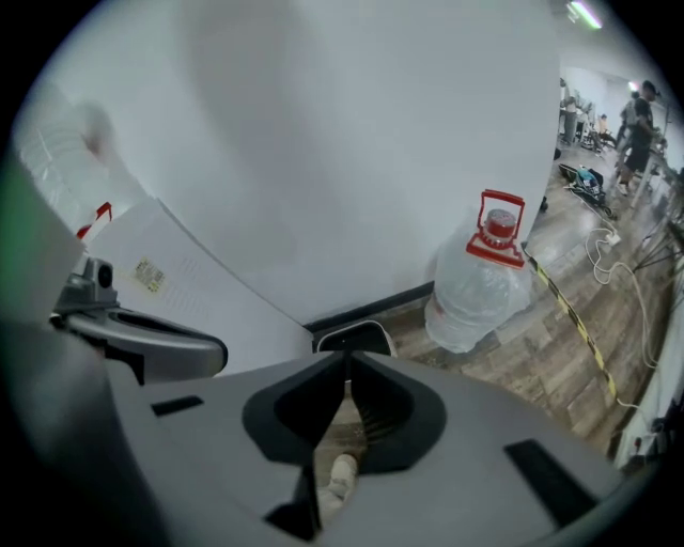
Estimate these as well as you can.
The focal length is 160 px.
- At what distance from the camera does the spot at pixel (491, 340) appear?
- around 46.5 centimetres
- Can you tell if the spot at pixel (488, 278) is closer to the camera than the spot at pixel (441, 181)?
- yes
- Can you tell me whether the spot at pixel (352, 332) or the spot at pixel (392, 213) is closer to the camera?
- the spot at pixel (392, 213)
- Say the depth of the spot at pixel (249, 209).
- around 32.2 centimetres
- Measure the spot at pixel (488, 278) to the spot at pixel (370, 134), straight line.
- around 36.5 centimetres
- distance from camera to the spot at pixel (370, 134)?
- around 25.2 centimetres
